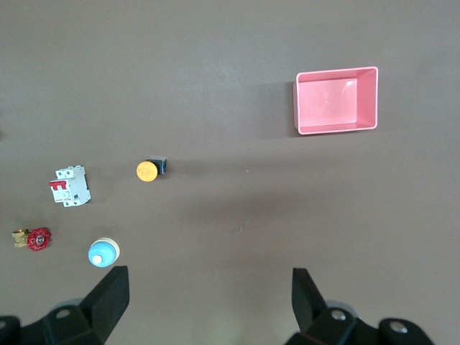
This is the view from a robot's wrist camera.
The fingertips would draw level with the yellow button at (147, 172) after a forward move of 36.7 cm.
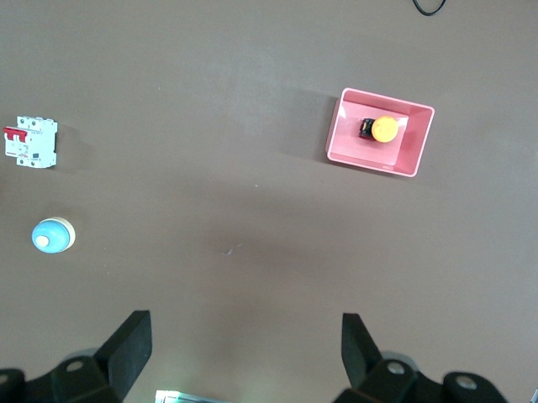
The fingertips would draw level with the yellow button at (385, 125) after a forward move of 32.4 cm.
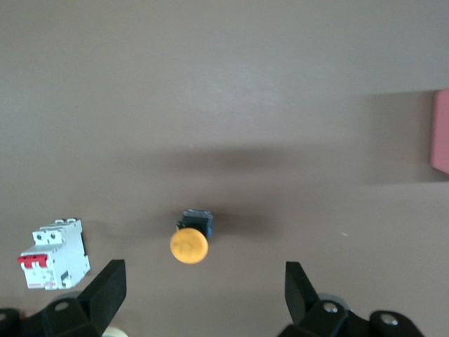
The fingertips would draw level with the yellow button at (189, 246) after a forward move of 11.8 cm.
